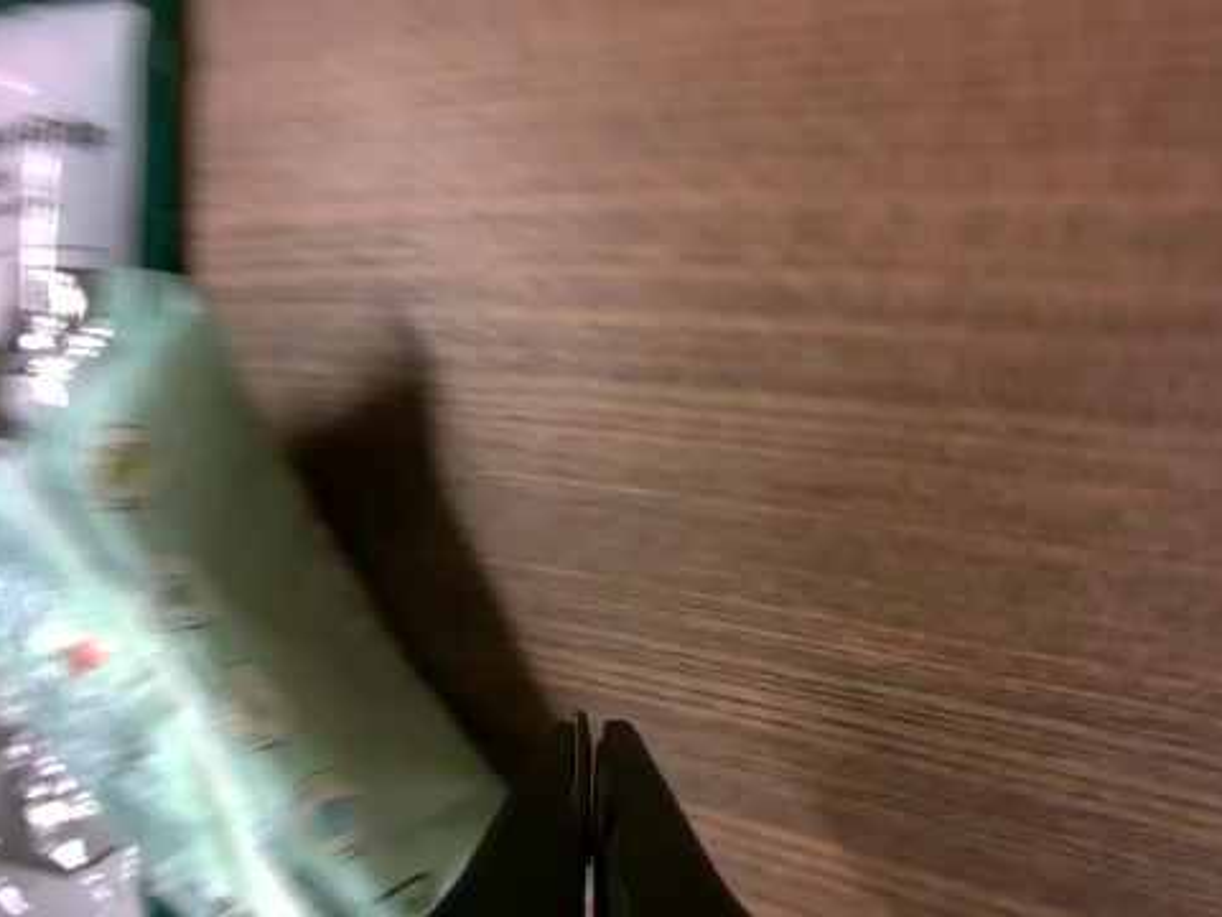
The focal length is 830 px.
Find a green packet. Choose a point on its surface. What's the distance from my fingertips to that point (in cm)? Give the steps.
Where the fingertips would meet: pixel (588, 760), depth ≈ 9.5 cm
Green packet: pixel (182, 645), depth ≈ 11.8 cm
Ahead = object depth − fingertip depth = 11.8 − 9.5 = 2.3 cm
Right of the fingertips ≈ -5.8 cm
Down from the fingertips ≈ -0.8 cm
Distance = √(ahead² + right² + down²) = √(2.3² + (-5.8)² + (-0.8)²) = 6.3 cm
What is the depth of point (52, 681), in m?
0.130
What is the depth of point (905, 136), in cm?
11.0
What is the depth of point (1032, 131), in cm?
10.4
